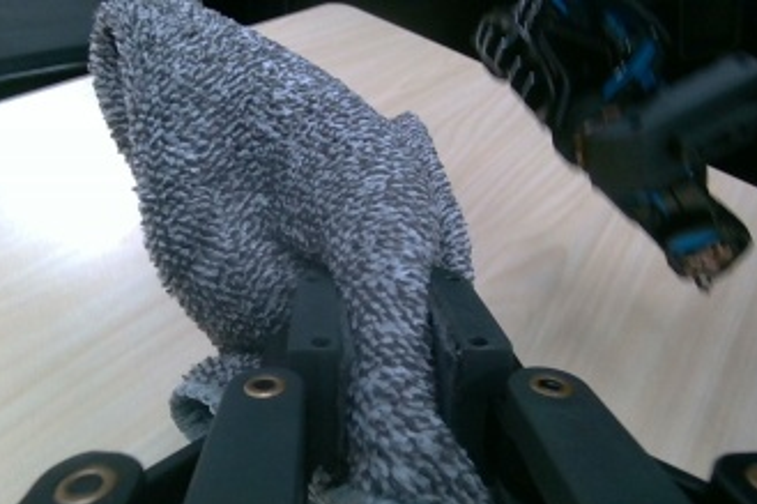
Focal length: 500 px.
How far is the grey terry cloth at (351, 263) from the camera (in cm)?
11.8
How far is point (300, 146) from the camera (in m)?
0.108
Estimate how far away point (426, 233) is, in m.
0.102
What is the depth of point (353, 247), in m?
0.096
